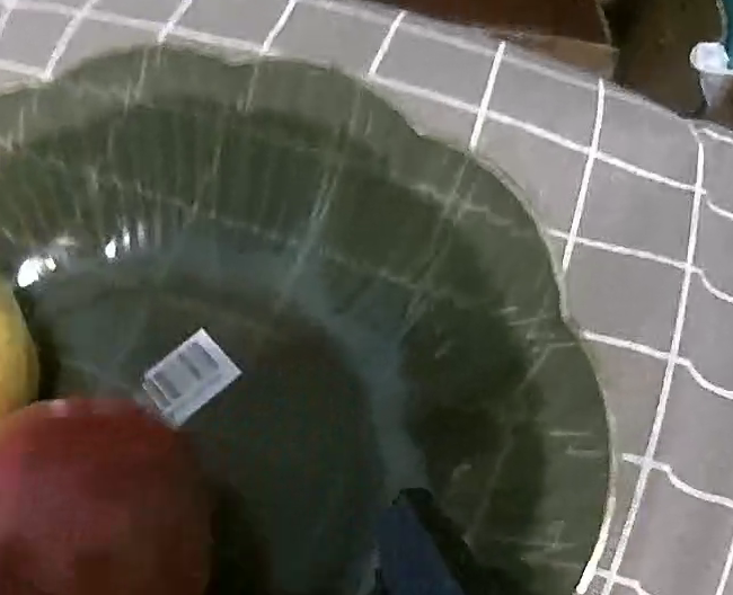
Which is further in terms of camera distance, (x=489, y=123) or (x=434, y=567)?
(x=489, y=123)

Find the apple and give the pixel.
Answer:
[77,544]

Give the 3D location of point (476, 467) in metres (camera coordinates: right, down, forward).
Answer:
(0.030, 0.044, 0.179)

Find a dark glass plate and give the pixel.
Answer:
(500, 286)

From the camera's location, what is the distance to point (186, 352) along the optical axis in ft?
0.672

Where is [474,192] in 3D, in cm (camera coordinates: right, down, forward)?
(2.8, -2.6, 17.3)

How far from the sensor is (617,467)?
179 millimetres

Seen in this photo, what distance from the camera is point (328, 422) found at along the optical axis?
7.70 inches

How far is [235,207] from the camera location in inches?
8.18

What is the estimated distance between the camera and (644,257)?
0.211 m

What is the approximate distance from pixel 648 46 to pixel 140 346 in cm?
47.5

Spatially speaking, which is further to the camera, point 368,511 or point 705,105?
point 705,105

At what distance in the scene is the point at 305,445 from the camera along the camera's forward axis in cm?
19.4

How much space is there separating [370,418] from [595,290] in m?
0.081

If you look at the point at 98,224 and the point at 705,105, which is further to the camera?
the point at 705,105

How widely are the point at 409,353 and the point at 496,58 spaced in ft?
0.393

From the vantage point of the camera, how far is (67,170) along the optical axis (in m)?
0.219

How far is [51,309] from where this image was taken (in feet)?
0.675
